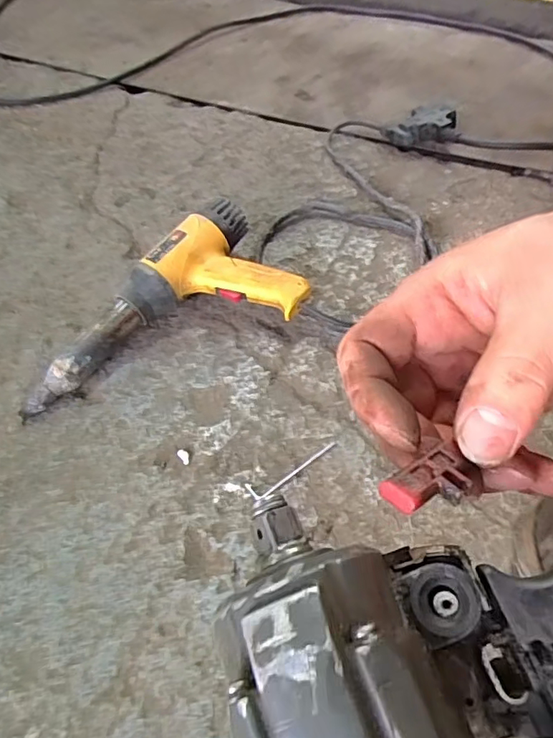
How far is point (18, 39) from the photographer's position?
1032 millimetres

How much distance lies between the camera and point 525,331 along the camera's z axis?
0.573 ft

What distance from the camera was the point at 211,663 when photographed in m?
0.369

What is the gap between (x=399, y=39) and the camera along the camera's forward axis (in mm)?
950

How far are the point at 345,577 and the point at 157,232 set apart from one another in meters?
0.589

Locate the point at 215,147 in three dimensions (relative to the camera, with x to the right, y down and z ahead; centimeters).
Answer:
(-9.0, -32.5, 78.1)

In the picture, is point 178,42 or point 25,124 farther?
point 178,42

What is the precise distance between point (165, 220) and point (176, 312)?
0.166m

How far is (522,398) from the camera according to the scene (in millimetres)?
170

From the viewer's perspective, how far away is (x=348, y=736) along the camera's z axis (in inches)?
4.58

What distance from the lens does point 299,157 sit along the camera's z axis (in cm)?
75.7

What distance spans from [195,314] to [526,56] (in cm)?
73.9

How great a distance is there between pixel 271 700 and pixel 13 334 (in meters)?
0.528

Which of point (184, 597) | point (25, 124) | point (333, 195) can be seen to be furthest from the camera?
point (25, 124)

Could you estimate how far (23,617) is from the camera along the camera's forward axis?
389 mm

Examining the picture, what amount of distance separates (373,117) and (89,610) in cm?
73.8

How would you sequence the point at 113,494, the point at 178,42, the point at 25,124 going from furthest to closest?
the point at 178,42 > the point at 25,124 > the point at 113,494

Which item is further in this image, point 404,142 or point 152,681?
point 404,142

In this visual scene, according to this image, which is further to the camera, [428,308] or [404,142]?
[404,142]

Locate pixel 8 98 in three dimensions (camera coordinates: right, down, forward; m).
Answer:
(-0.450, -0.455, 0.893)

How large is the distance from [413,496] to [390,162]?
68.4 cm

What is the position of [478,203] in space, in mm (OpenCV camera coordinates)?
(259, -213, 683)

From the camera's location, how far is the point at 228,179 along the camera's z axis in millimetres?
724
